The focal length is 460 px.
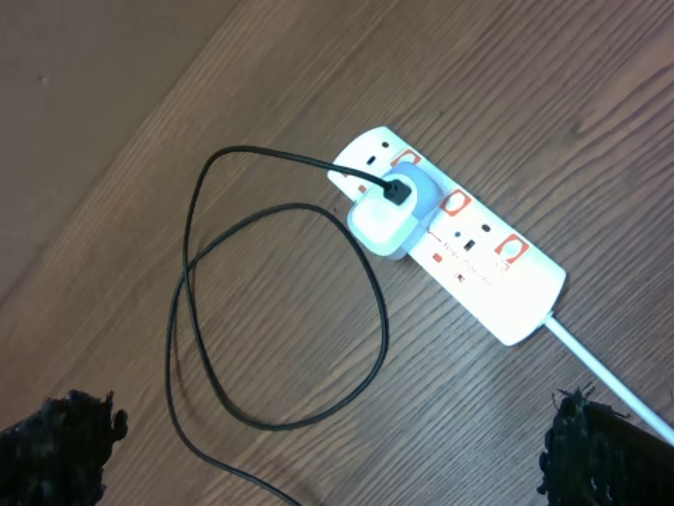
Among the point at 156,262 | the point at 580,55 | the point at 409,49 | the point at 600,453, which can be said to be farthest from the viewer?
the point at 156,262

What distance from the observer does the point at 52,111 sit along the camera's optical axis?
1.551 feet

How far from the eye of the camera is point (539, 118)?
355 mm

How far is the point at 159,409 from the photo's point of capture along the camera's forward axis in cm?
45.9

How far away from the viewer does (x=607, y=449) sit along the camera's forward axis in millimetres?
77

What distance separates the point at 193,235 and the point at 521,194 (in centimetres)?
32.3

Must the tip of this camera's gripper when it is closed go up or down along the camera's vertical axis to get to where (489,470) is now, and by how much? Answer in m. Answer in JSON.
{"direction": "down", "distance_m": 0.122}

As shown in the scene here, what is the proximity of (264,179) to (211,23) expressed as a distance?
20.9 centimetres

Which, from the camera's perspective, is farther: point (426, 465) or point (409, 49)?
point (409, 49)

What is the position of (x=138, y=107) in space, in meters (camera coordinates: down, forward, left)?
(-0.171, 0.531, 0.233)

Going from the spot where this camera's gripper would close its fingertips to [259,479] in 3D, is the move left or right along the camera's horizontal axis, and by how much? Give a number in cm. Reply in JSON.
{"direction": "left", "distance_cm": 6.6}

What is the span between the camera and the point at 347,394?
38.0 cm

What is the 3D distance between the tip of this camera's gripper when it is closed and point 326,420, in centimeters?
30.8

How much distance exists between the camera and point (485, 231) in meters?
0.33

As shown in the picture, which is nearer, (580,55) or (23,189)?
(580,55)

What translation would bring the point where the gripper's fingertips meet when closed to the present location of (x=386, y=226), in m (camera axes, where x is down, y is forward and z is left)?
(-0.053, 0.234, -0.037)

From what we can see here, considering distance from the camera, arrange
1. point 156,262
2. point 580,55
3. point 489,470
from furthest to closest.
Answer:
point 156,262 > point 580,55 > point 489,470

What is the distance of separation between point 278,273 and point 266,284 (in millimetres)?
17

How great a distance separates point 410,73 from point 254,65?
17.9 cm

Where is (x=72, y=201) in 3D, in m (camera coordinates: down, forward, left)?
(-0.064, 0.565, 0.331)

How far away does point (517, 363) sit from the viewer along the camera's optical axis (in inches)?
13.07

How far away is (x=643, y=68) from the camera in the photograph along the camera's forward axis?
33.0 centimetres

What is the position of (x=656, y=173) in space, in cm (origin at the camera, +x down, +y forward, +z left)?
(-5.5, 31.5, -22.2)

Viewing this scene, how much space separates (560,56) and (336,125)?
0.641 feet

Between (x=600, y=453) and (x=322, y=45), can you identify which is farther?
(x=322, y=45)

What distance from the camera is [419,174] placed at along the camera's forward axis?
328mm

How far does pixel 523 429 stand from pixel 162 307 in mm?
361
